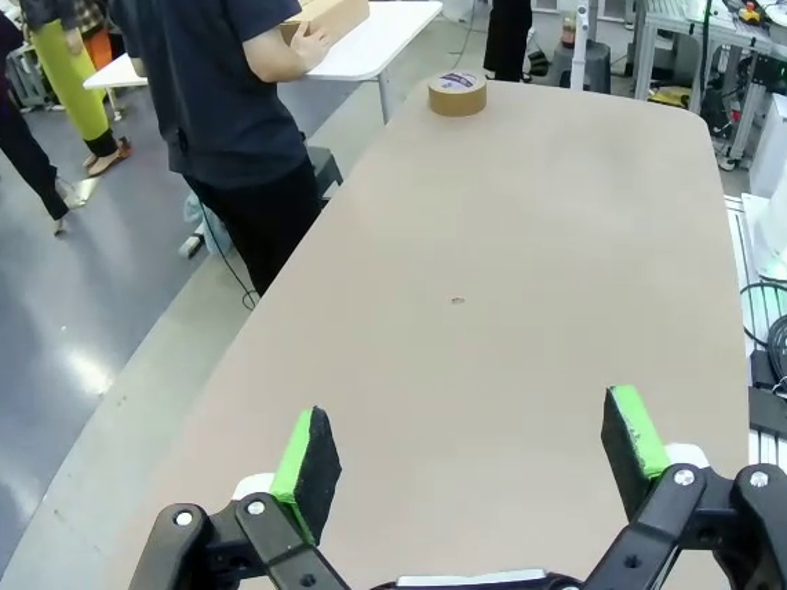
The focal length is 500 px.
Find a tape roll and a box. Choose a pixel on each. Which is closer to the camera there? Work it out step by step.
Tape roll: pixel (458, 94), depth ~ 86.2 cm
Box: pixel (327, 11), depth ~ 119.8 cm
Depths: 86.2 < 119.8
Closer: tape roll
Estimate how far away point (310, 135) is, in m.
2.62
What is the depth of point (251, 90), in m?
0.86
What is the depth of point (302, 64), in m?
0.84
